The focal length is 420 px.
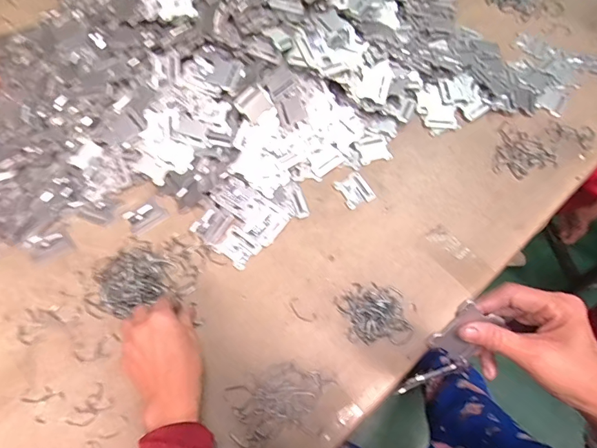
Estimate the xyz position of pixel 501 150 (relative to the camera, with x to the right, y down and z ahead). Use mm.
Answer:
(309, -111, 618)

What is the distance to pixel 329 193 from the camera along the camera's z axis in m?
0.590

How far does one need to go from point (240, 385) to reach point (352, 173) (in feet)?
1.047

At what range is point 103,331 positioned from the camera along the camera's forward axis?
20.03 inches

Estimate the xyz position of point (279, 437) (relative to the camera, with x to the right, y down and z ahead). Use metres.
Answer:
(-0.019, 0.225, 0.443)

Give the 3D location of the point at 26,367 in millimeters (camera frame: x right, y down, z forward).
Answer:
(-306, 162, 492)

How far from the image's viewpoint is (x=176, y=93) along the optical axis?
612 millimetres

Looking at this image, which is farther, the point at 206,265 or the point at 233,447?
the point at 206,265

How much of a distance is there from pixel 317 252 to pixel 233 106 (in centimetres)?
24.0

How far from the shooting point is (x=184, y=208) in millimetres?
586

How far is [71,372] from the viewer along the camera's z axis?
1.603 feet

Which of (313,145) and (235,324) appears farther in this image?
(313,145)

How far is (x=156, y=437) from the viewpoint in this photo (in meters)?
0.361

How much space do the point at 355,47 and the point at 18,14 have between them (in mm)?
636

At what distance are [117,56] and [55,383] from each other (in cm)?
45.1

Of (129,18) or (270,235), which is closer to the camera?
(270,235)

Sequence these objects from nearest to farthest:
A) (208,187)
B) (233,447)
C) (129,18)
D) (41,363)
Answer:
1. (233,447)
2. (41,363)
3. (208,187)
4. (129,18)

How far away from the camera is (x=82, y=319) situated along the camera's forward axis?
0.519m

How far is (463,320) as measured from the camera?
12.25 inches

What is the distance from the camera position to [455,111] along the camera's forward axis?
0.642 meters

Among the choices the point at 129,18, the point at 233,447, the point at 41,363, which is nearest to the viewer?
the point at 233,447

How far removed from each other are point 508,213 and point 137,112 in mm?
541

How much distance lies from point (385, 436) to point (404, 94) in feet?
2.949
